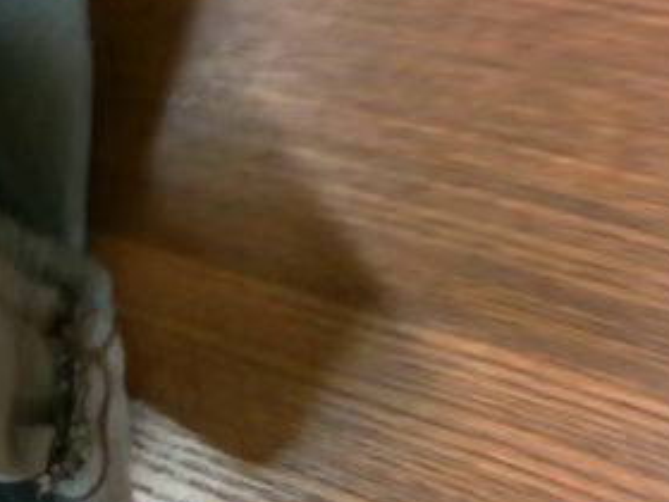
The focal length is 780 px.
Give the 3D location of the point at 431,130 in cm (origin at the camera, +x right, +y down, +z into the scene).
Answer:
(1.6, -2.0, 13.6)

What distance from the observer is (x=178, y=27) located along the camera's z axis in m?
0.15

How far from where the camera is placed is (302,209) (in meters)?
0.14

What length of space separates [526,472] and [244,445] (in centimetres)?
5.3

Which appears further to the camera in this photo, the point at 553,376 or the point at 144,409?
the point at 144,409

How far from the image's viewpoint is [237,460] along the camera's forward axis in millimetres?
152

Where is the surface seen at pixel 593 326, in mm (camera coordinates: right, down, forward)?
(42, 13, 132)

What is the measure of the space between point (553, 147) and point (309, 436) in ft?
0.22

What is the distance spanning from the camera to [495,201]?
13.4 centimetres

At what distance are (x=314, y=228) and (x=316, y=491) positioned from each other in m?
0.05

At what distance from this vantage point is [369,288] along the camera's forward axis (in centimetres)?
14.1

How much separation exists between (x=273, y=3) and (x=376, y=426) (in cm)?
7.8

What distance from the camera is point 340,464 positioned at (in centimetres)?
14.6

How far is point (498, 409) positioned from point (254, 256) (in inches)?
2.04

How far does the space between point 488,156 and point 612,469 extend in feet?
0.18

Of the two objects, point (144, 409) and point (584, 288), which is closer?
point (584, 288)

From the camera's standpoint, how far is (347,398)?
0.473 ft

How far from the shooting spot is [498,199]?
0.13 meters

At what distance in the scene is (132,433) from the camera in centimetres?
15.8

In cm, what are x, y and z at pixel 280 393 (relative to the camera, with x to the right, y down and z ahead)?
(-1.1, 2.7, 14.8)

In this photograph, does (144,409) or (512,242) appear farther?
(144,409)
